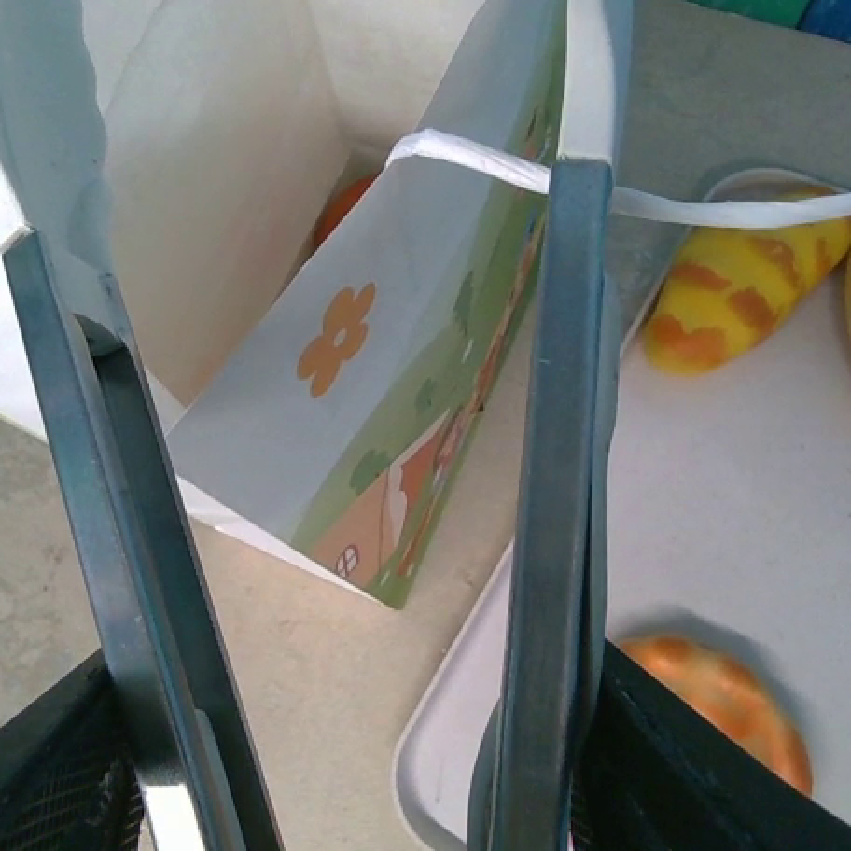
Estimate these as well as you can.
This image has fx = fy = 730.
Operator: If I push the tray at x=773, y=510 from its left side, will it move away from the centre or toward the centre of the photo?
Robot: away from the centre
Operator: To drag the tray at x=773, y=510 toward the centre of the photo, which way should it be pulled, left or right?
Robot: left
